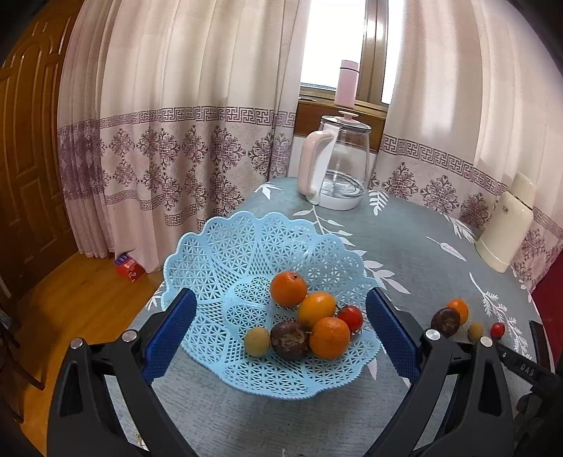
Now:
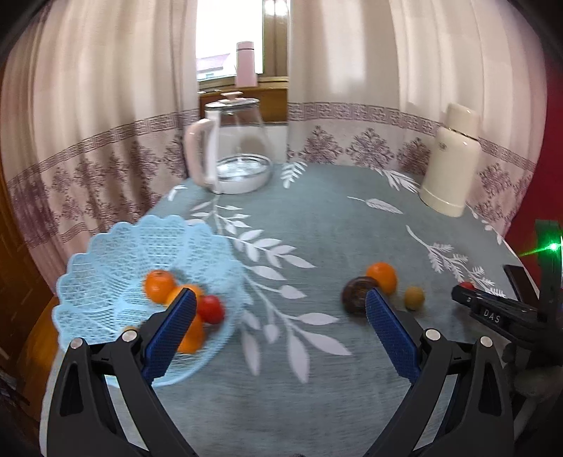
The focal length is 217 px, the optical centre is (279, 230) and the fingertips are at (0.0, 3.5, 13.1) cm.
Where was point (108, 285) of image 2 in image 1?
[217, 275]
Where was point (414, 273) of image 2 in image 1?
[474, 313]
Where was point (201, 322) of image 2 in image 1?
[346, 330]
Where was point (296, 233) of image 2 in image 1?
[394, 261]
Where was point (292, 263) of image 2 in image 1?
[394, 287]
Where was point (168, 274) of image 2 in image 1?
[301, 278]
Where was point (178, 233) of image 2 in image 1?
[304, 238]
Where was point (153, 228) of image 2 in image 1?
[278, 227]
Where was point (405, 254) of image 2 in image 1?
[468, 296]
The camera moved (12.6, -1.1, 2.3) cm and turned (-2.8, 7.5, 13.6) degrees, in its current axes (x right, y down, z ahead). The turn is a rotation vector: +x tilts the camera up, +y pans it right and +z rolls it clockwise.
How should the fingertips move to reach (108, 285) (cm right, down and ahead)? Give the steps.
Same point in image 1: (217, 275)
Lens distortion: too large to triangulate
Depth by eye ≈ 20.3 cm
Right of the camera ≈ -21.4 cm
Down from the camera ≈ 7.0 cm
Offset = (right, down, depth) - fingertips = (-21.4, 7.0, 20.3) - (0.0, 3.5, 13.1) = (-21.4, 3.5, 7.2) cm
Would the fingertips close on that exact spot? no
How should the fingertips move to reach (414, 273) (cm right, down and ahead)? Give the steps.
Same point in image 1: (474, 313)
Lens distortion: too large to triangulate
Depth by eye ≈ 25.1 cm
Right of the camera ≈ 18.6 cm
Down from the camera ≈ 5.9 cm
Offset = (right, down, depth) - fingertips = (18.6, 5.9, 25.1) - (0.0, 3.5, 13.1) = (18.6, 2.4, 12.0) cm
Would the fingertips close on that exact spot? no
